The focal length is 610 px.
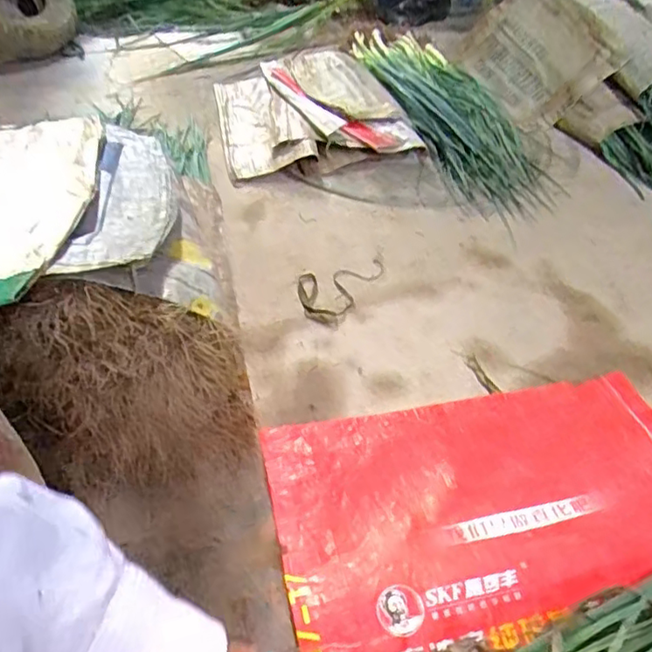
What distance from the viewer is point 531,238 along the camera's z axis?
3.857 ft

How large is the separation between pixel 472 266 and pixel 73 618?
0.937m

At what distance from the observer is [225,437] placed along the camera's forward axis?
2.401 ft

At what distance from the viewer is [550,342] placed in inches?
38.18

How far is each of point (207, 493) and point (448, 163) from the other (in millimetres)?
870

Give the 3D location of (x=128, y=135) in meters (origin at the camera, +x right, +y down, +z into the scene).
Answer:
(-0.307, -0.294, 0.949)

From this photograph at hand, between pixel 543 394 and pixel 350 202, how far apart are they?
1.865 feet

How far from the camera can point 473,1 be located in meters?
1.908

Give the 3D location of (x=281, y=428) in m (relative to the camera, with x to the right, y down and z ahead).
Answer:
(-0.058, 0.135, 0.804)

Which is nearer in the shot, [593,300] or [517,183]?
[593,300]

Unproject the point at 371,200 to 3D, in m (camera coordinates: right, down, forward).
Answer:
(0.094, -0.257, 1.258)

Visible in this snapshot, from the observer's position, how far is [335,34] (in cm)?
164.7

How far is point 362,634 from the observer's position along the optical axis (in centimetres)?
60.7

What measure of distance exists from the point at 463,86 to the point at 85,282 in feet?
3.921

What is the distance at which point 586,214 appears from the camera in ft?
4.073

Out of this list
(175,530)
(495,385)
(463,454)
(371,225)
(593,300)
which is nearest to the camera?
(175,530)

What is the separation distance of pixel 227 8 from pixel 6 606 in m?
1.816

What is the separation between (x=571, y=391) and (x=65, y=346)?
0.661 m

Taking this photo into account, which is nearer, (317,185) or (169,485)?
(169,485)

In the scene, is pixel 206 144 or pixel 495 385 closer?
pixel 495 385

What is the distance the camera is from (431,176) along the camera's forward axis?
127.7 cm

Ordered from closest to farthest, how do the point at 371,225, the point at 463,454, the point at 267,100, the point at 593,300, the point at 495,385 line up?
the point at 463,454 → the point at 495,385 → the point at 593,300 → the point at 371,225 → the point at 267,100

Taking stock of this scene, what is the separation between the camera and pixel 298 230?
1.125 meters
